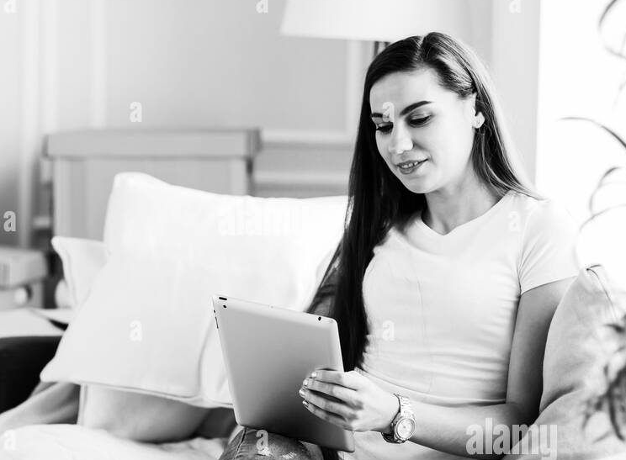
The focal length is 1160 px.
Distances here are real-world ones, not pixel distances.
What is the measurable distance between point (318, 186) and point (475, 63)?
1560 millimetres

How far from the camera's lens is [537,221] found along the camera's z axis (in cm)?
162

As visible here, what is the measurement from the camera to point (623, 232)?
2.29 metres

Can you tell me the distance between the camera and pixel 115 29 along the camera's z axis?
319cm

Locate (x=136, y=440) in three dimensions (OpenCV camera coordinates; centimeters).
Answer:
(-31, 37, 204)

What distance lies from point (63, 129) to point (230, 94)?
0.48 metres

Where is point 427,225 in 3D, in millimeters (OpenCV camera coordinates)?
(168, -6, 1721)

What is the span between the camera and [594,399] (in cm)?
102

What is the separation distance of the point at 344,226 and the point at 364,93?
215mm

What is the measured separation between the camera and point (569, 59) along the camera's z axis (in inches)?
93.5

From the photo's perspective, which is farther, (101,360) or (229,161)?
(229,161)

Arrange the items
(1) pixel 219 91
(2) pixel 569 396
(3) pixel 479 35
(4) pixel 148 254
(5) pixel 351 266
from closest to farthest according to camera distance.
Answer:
(2) pixel 569 396, (5) pixel 351 266, (4) pixel 148 254, (3) pixel 479 35, (1) pixel 219 91

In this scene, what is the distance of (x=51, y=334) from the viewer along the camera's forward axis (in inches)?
91.2

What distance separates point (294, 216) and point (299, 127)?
116 cm

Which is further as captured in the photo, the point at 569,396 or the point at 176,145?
the point at 176,145

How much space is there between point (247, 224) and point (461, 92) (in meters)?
0.57

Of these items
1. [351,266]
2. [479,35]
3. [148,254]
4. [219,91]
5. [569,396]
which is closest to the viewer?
[569,396]

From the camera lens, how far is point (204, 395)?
1962mm

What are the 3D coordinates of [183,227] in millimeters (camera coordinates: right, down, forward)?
(-237, -5, 2114)

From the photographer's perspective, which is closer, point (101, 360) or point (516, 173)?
point (516, 173)

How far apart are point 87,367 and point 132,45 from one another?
4.66 feet

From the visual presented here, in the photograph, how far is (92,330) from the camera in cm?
203

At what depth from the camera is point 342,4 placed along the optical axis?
7.96 feet
